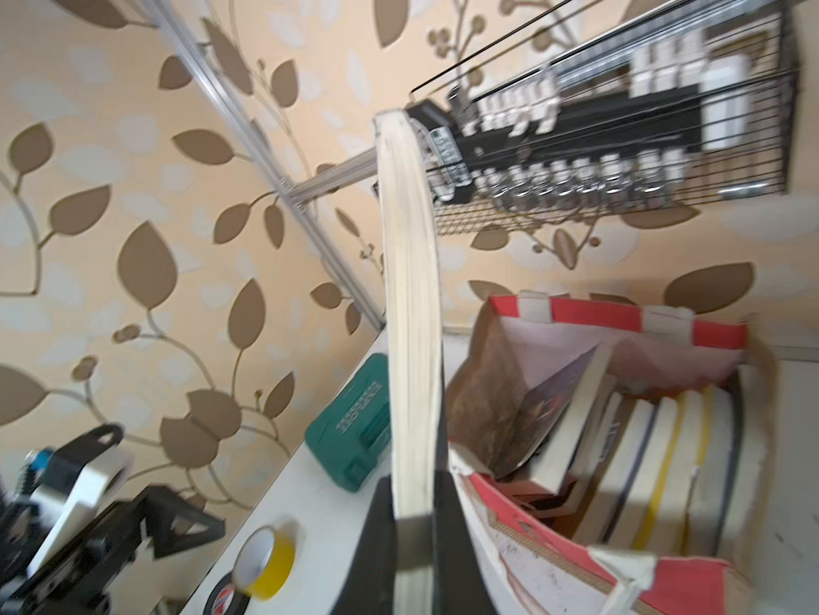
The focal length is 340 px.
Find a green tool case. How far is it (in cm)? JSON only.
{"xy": [347, 436], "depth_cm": 69.2}
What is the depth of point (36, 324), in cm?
58.4
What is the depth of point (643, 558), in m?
0.209
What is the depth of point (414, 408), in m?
0.076
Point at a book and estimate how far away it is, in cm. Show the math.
Location: (538, 477)
Edge pixels: (525, 494), (611, 352)
Size in the image = sqrt((611 - 525)^2 + (494 - 352)^2) = 166 px
Real size: about 15.8 cm
Distance = focal length * real size / size in the image = 340 * 15.8 / 166 = 32.4 cm
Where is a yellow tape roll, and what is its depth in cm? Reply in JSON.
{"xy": [265, 558], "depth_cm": 61.7}
